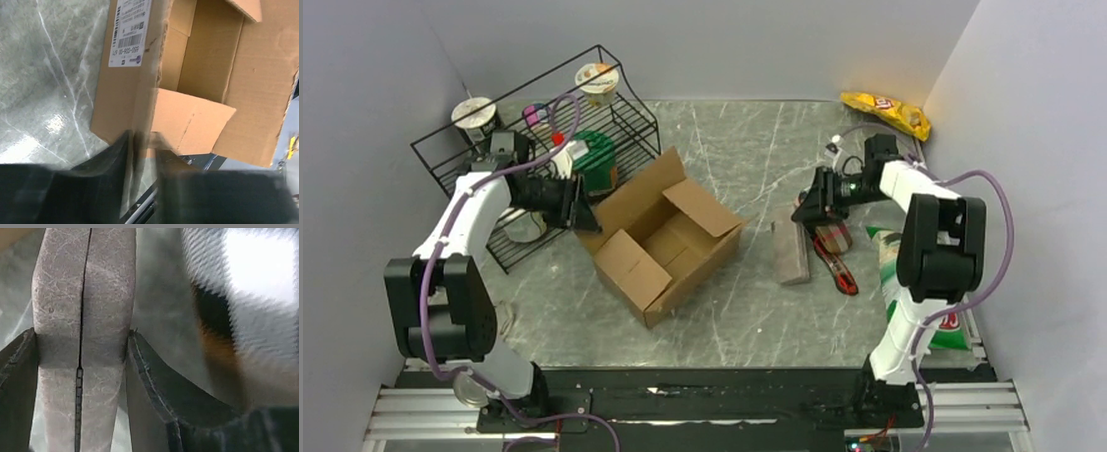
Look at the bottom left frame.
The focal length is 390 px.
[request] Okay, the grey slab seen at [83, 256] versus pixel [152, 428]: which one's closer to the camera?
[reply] Pixel [152, 428].
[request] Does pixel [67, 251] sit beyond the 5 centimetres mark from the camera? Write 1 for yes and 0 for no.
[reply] 1
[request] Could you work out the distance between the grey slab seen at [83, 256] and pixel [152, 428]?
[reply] 6.6 centimetres.
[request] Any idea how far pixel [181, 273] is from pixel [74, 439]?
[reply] 9.7 centimetres.
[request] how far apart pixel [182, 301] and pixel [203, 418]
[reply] 13.3 centimetres.
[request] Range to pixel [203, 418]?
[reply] 7.6 centimetres.
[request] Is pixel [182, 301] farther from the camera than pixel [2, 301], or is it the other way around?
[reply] Pixel [2, 301].
